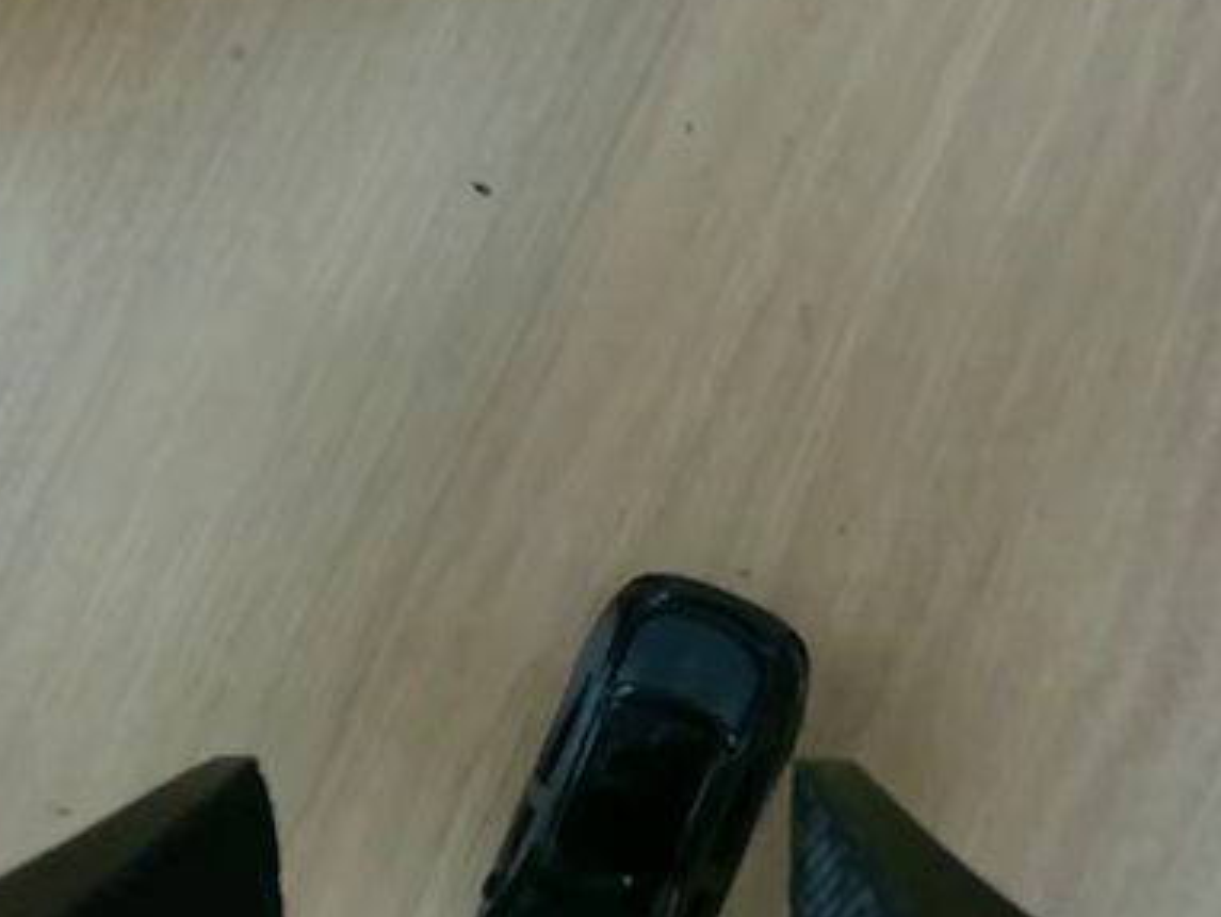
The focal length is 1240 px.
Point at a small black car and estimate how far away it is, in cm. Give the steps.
Position in the image: (618, 867)
Endpoints: (520, 805), (726, 891)
Size in pixels = sqrt((726 - 520)^2 + (891 - 805)^2) = 223 px
Actual size ≈ 2.7 cm
Depth = focal length * actual size / size in pixels = 1240 * 2.7 / 223 = 15.0 cm
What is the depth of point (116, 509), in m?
0.175
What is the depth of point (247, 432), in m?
0.174
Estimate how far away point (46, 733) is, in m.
0.174
